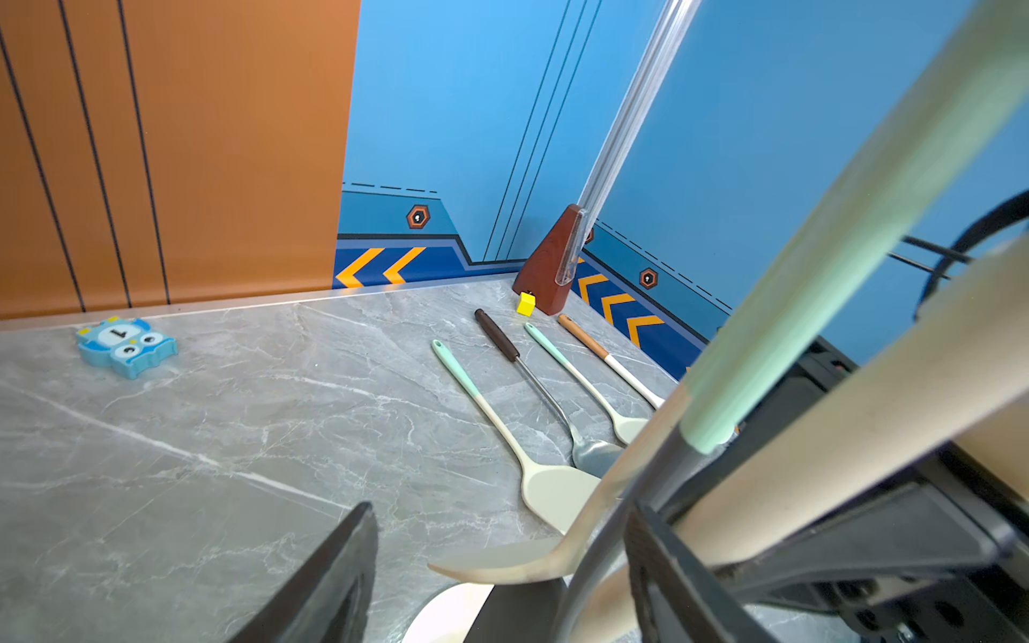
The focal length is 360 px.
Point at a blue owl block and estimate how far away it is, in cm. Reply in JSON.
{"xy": [119, 344], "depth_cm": 36.2}
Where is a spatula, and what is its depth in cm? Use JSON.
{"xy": [559, 487], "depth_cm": 43.4}
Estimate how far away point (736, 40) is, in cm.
65.9
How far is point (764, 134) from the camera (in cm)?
64.8
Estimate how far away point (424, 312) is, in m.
0.61
